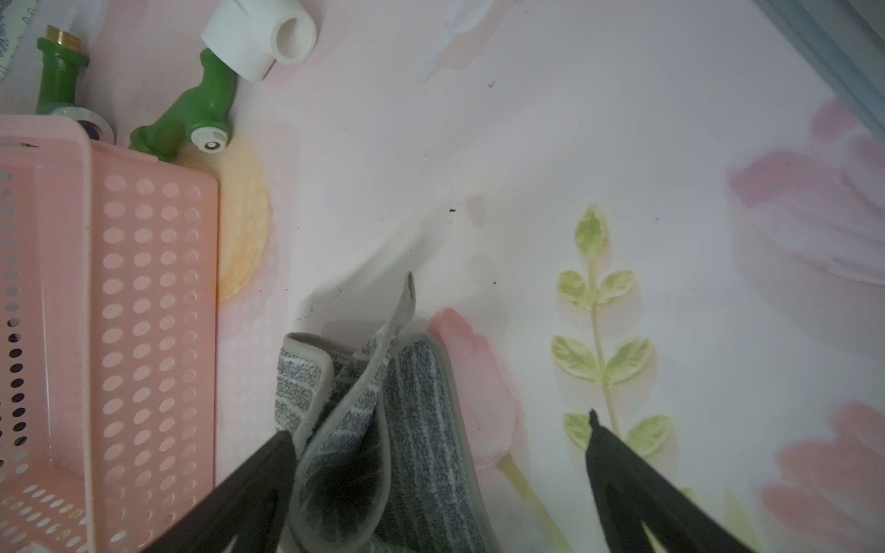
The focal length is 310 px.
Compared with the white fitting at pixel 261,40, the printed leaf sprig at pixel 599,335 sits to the right in the photo.
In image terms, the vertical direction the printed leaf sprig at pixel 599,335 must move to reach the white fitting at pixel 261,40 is up.
